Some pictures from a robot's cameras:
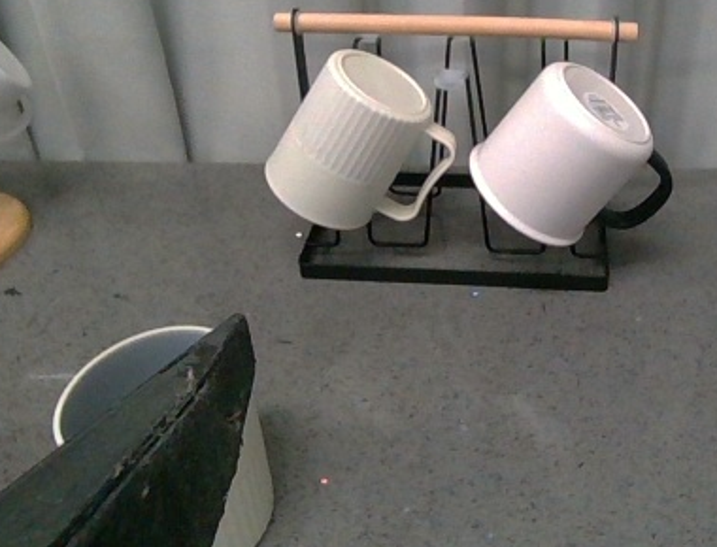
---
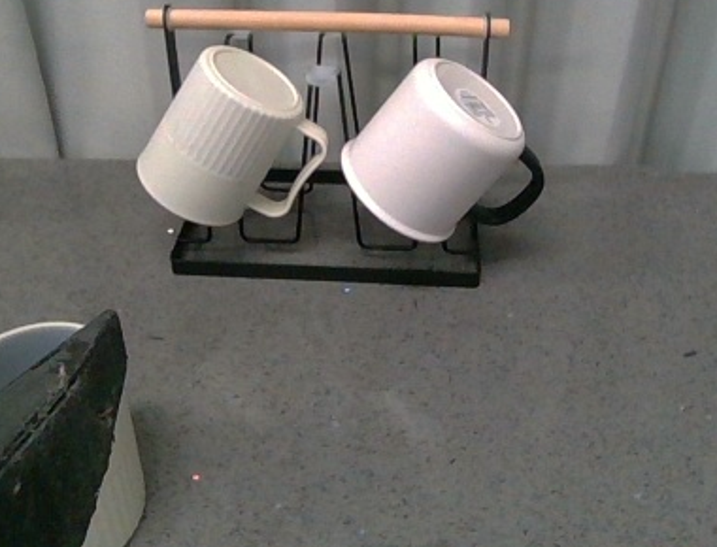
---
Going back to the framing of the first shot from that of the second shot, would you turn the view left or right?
left
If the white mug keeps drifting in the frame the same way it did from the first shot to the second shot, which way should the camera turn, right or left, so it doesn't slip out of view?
left
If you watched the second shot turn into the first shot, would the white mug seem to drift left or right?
right
